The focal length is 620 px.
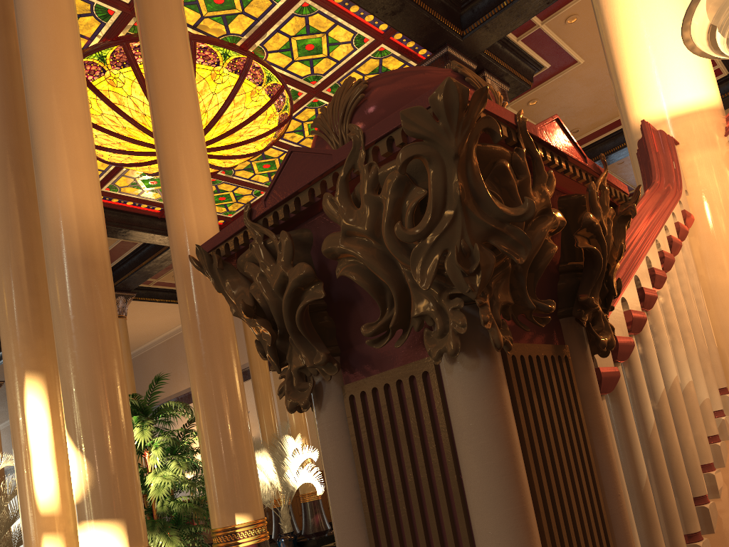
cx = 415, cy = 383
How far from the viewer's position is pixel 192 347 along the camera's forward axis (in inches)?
165

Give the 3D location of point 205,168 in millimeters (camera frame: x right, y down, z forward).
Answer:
(-1513, -1544, 4440)

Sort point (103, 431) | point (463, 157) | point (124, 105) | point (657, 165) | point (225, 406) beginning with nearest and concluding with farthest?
point (463, 157) → point (657, 165) → point (103, 431) → point (225, 406) → point (124, 105)

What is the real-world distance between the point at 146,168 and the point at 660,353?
860 centimetres

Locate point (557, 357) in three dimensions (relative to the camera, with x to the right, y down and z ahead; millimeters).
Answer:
(192, -35, 827)

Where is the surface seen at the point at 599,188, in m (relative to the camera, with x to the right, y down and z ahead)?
(0.25, -0.27, 0.85)

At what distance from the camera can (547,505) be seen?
72 centimetres

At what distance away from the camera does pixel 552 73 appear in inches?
355

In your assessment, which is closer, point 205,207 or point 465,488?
point 465,488

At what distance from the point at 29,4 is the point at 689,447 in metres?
4.51

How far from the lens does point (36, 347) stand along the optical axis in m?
4.08

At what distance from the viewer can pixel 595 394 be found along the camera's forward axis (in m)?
0.87

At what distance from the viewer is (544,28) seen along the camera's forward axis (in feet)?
26.1

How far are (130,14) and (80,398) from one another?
194 inches

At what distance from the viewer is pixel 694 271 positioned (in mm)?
2089

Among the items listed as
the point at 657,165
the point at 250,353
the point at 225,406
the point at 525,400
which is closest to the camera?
the point at 525,400

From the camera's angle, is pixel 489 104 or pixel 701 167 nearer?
pixel 489 104

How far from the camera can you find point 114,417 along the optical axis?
353 cm

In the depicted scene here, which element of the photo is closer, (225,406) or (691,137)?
(691,137)

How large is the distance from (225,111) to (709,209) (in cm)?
696

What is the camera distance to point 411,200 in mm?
645

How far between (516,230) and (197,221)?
4.10m

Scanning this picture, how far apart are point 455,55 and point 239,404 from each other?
5.59 m
